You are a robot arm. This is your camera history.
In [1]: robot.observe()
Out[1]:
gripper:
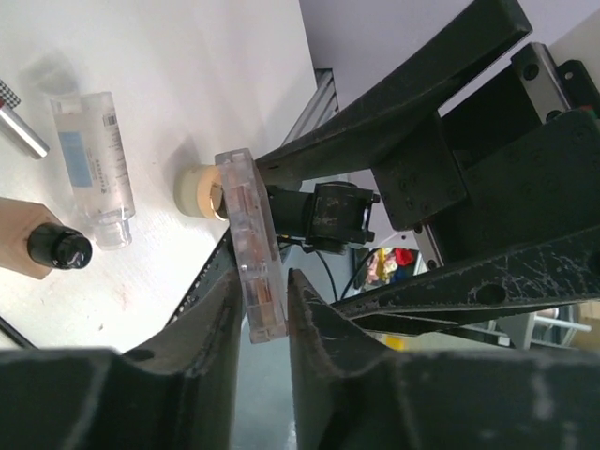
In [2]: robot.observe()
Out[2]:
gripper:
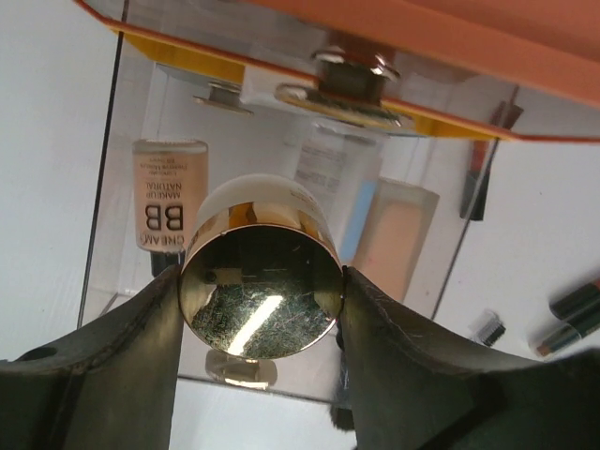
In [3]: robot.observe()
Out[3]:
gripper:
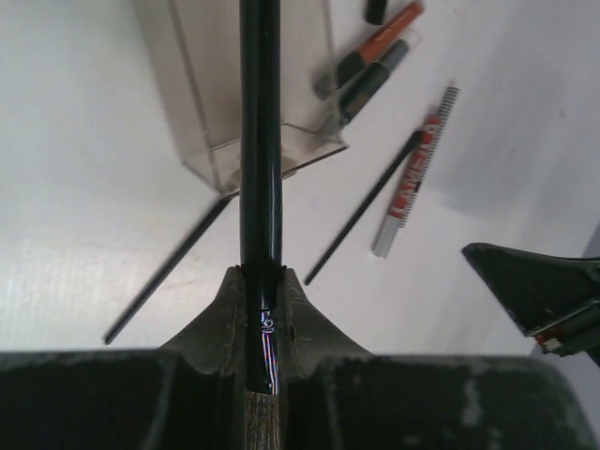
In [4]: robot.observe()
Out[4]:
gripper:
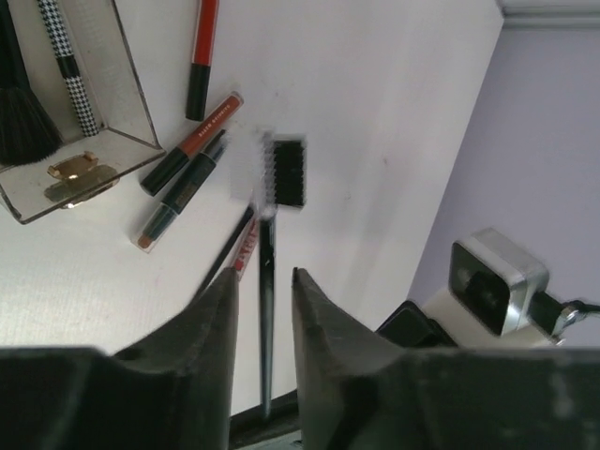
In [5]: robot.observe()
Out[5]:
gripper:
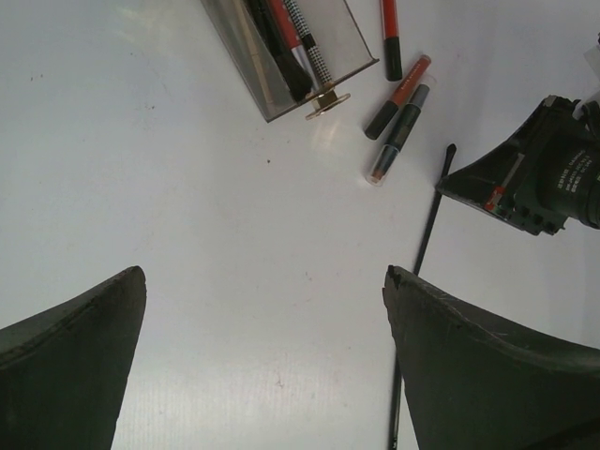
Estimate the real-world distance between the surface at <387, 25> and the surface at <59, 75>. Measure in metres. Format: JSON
{"result_m": 0.289}

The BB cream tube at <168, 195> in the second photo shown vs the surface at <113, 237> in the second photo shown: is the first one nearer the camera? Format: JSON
{"result": true}

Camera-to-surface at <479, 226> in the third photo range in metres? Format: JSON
{"result_m": 0.473}

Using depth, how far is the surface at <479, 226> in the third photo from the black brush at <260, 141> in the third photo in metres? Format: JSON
{"result_m": 0.411}

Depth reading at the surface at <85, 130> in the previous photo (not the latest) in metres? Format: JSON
{"result_m": 0.232}

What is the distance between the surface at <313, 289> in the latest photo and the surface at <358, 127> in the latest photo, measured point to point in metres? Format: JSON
{"result_m": 0.155}

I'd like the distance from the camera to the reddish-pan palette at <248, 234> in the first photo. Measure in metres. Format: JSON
{"result_m": 0.139}

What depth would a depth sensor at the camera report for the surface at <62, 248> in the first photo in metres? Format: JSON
{"result_m": 0.198}

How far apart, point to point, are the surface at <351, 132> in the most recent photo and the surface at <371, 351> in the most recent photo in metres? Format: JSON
{"result_m": 0.206}

